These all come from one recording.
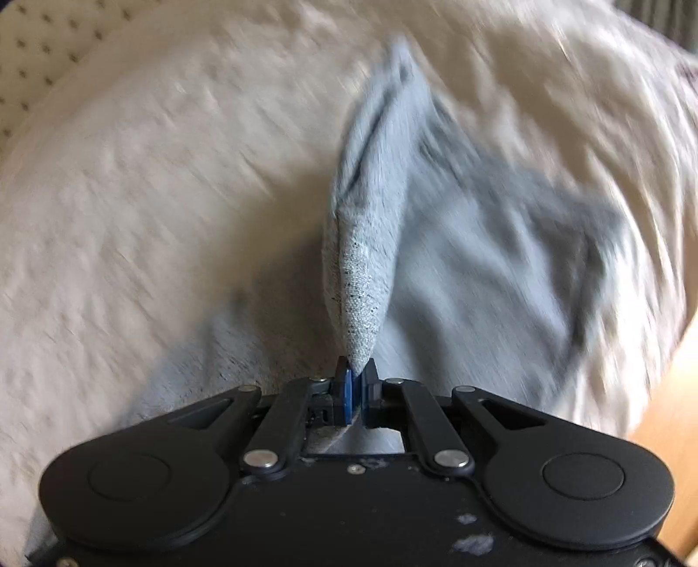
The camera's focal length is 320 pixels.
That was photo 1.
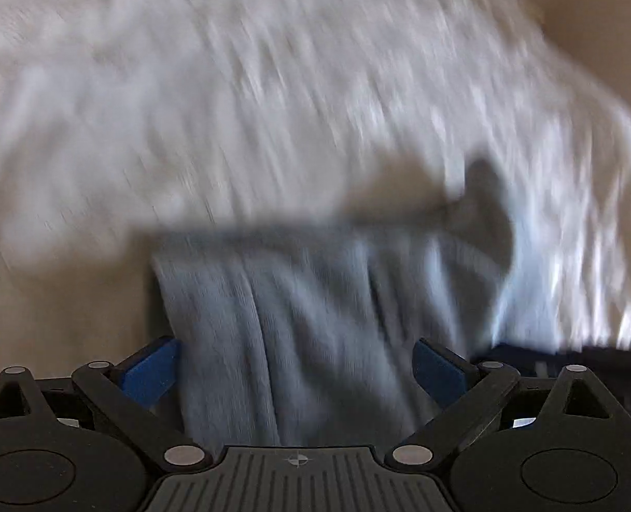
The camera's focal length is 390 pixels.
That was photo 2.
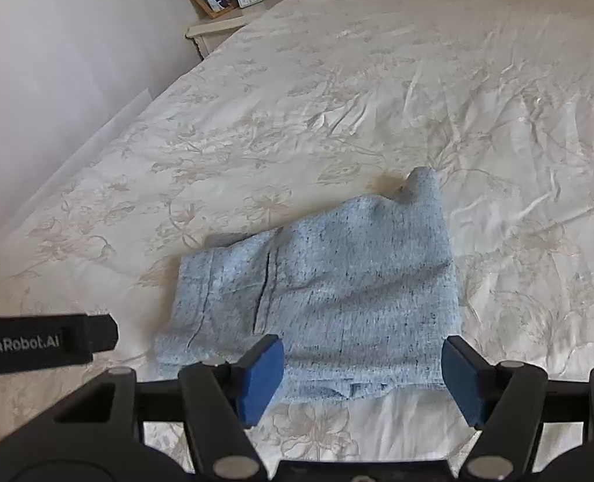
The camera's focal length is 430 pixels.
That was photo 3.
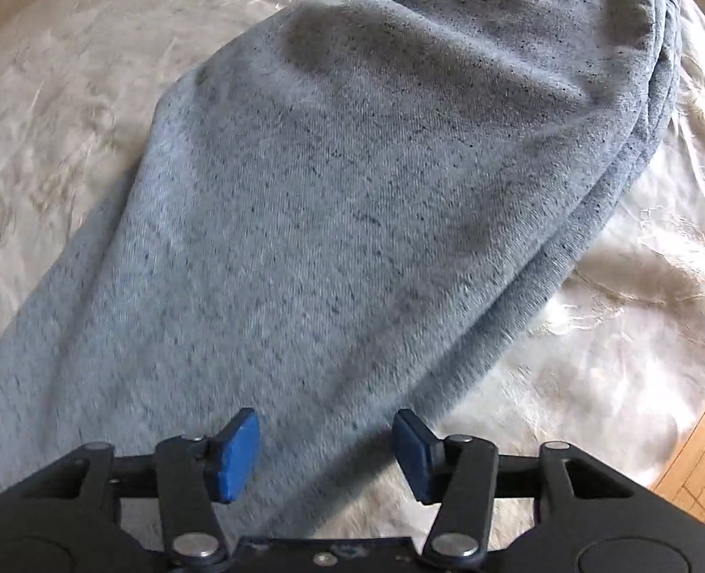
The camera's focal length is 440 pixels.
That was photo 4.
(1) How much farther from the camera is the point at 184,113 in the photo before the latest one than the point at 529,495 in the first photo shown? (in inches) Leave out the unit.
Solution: 33.6
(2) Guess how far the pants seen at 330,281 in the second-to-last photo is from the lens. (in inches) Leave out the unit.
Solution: 18.5
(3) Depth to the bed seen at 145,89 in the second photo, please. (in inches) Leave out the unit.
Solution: 9.1
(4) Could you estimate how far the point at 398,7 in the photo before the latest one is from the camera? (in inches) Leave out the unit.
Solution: 39.5
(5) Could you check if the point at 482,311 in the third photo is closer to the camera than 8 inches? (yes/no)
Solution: No.
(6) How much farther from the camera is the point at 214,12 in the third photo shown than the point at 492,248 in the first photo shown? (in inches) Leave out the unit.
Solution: 56.4
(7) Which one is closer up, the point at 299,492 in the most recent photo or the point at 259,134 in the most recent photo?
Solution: point at 299,492 in the most recent photo
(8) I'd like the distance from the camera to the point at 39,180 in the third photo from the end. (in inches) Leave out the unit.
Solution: 7.1
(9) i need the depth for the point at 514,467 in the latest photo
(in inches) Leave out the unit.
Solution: 3.3
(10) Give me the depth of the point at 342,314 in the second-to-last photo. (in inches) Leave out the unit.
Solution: 17.0
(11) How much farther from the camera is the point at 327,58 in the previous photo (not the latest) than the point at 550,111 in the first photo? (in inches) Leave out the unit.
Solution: 23.6
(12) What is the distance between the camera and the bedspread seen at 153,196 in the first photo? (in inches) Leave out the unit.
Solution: 13.8
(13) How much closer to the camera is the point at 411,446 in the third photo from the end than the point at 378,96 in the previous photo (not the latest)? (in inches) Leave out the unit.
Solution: 25.6
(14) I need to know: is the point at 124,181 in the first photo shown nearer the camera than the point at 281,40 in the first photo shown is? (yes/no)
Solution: Yes.
